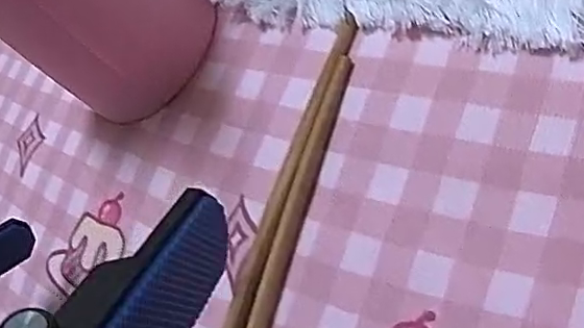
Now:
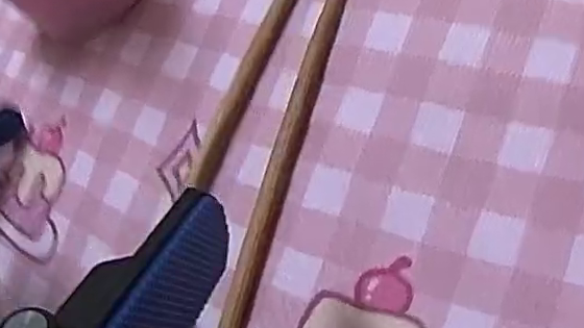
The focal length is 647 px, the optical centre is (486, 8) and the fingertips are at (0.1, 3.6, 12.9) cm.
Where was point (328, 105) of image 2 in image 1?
[360, 179]
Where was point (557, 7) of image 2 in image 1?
[559, 86]
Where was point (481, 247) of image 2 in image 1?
[495, 301]
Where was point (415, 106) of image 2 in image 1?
[436, 179]
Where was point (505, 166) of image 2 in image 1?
[515, 230]
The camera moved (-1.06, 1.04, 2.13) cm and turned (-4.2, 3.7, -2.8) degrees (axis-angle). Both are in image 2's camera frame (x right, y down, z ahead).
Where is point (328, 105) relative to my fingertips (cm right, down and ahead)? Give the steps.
In image 1: (360, 179)
Lens distortion: too large to triangulate
Estimated depth ~ 17.6 cm
Right of the camera = (x - centre x) * depth / focal length = (328 - 486) * 17.6 / 647 = -4.3 cm
Down from the camera = (y - centre y) * depth / focal length = (105 - 8) * 17.6 / 647 = 2.6 cm
From the fingertips = (right, down, depth) - fingertips = (-4.3, 2.6, 17.6) - (0.1, 3.6, 12.9) = (-4.4, -1.0, 4.7) cm
Between the fingers? no
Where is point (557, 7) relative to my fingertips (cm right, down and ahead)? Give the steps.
In image 1: (559, 86)
Lens distortion: small
Corrected for the turn = (559, 86) rotated by (4.2, -3.7, 2.8) degrees = (514, 40)
Disparity in x = 514 - 557 = -43 px
Pixels from centre = 514 - 486 = 28 px
Depth = (focal length * move right - pixels from centre * move ahead) / disparity = (647 * (-1.06) - 28 * 2.13) / (-43) = (-685.82 - 59.64) / (-43) = -745.46 / (-43) = 17.3 cm
Right of the camera = (x - centre x) * depth / focal length = (557 - 486) * 17.3 / 647 = 1.9 cm
Down from the camera = (y - centre y) * depth / focal length = (7 - 8) * 17.3 / 647 = 0.0 cm
From the fingertips = (right, down, depth) - fingertips = (1.9, 0.0, 17.3) - (0.1, 3.6, 12.9) = (1.8, -3.6, 4.4) cm
Between the fingers? no
